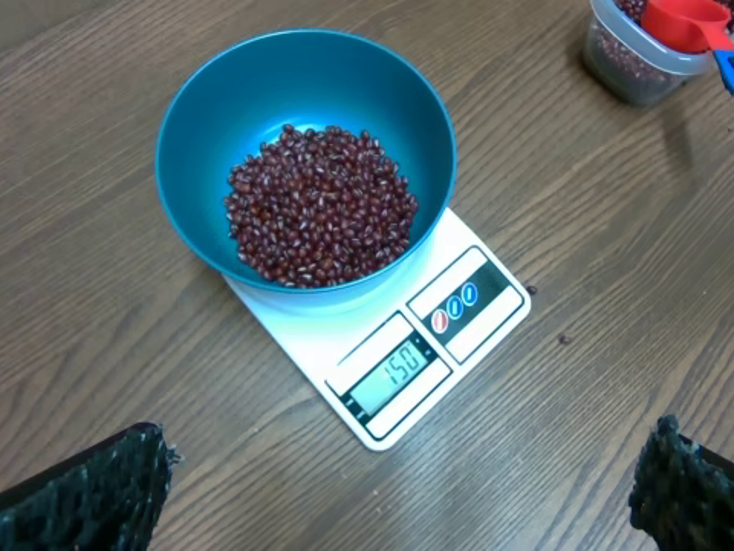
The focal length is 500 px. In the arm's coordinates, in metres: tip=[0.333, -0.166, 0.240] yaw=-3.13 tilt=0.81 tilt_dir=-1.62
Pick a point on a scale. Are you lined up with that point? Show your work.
Scale: at (384, 342)
Where the gripper would land if it went straight down: (382, 456)
Offset right in the picture: about -0.002 m
Offset up in the picture: about 0.071 m
Picture right, in the arm's axes = (cos(yaw), sin(yaw)) = (cos(-3.13), sin(-3.13)) = (-1.000, -0.012)
Picture up, in the arm's axes = (-sin(yaw), cos(yaw)) = (0.012, -1.000)
Move = offset right * picture right + offset up * picture up = -0.002 * (-1.000, -0.012) + 0.071 * (0.012, -1.000) = (0.003, -0.071) m
Target = tip + move = (0.333, -0.166) + (0.003, -0.071) = (0.336, -0.237) m
Distance to move = sqrt(0.003^2 + (-0.071)^2) = 0.071 m
Lined up (within 0.02 m)? 0.071 >= 0.02, so no
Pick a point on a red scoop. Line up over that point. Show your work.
Red scoop: at (687, 23)
Where the gripper would land if it went straight down: (382, 456)
Offset right in the picture: about 0.221 m
Offset up in the picture: about 0.313 m
Picture right, in the arm's axes = (cos(yaw), sin(yaw)) = (cos(-3.13), sin(-3.13)) = (-1.000, -0.012)
Picture up, in the arm's axes = (-sin(yaw), cos(yaw)) = (0.012, -1.000)
Move = offset right * picture right + offset up * picture up = 0.221 * (-1.000, -0.012) + 0.313 * (0.012, -1.000) = (-0.217, -0.316) m
Target = tip + move = (0.333, -0.166) + (-0.217, -0.316) = (0.116, -0.482) m
Distance to move = sqrt((-0.217)^2 + (-0.316)^2) = 0.383 m
Lined up to begin with (within 0.02 m)? 0.383 >= 0.02, so no
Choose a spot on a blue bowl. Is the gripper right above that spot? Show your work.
Blue bowl: at (306, 77)
Where the gripper would land if it went straight down: (382, 456)
Offset right in the picture: about -0.060 m
Offset up in the picture: about 0.234 m
Picture right, in the arm's axes = (cos(yaw), sin(yaw)) = (cos(-3.13), sin(-3.13)) = (-1.000, -0.012)
Picture up, in the arm's axes = (-sin(yaw), cos(yaw)) = (0.012, -1.000)
Move = offset right * picture right + offset up * picture up = -0.060 * (-1.000, -0.012) + 0.234 * (0.012, -1.000) = (0.063, -0.233) m
Target = tip + move = (0.333, -0.166) + (0.063, -0.233) = (0.396, -0.399) m
Distance to move = sqrt(0.063^2 + (-0.233)^2) = 0.241 m
Lined up (within 0.02 m)? 0.241 >= 0.02, so no
